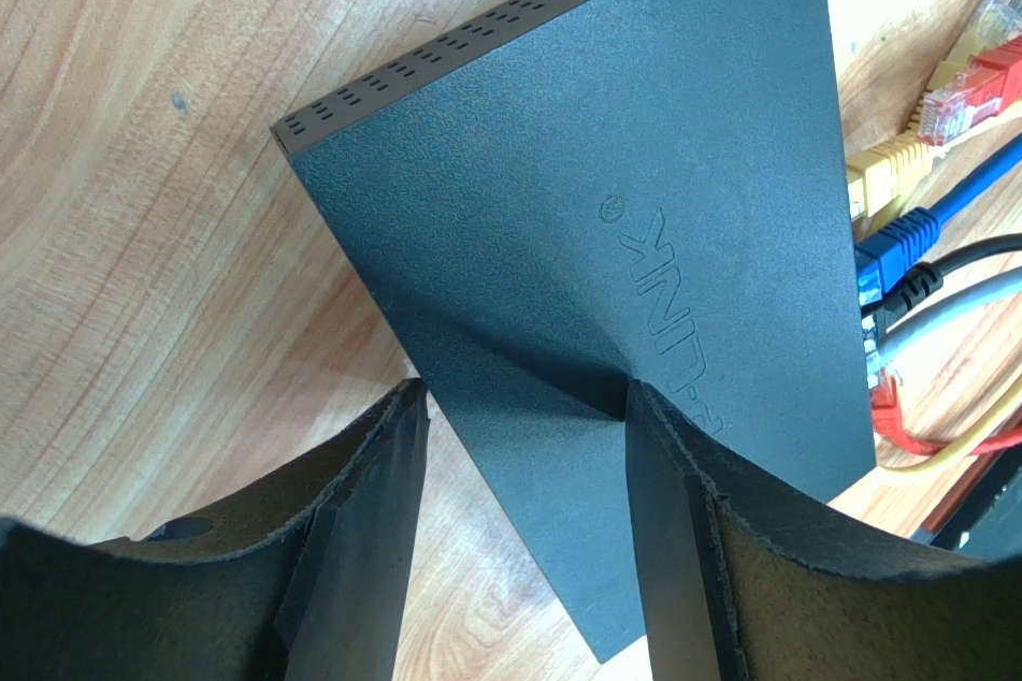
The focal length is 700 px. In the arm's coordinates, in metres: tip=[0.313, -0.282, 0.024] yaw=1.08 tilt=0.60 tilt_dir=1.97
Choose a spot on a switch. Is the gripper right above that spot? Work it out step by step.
Switch: pixel (573, 177)
Spot straight below the gripper: (524, 401)
Offset right in the image ≈ 0.004 m
Offset up in the image ≈ 0.051 m
Image right, in the arm's axes = (cos(yaw), sin(yaw)) = (cos(1.08), sin(1.08)) = (0.471, 0.882)
Image up, in the arm's axes = (-sin(yaw), cos(yaw)) = (-0.882, 0.471)
Move = offset right × image right + offset up × image up = 0.004 × (0.471, 0.882) + 0.051 × (-0.882, 0.471) = (-0.043, 0.028) m
Target = tip + move = (0.313, -0.282) + (-0.043, 0.028) = (0.270, -0.254) m
Length of the move = √((-0.043)² + 0.028²) = 0.051 m
Lined up (within 0.02 m)? 0.051 ≥ 0.02, so no
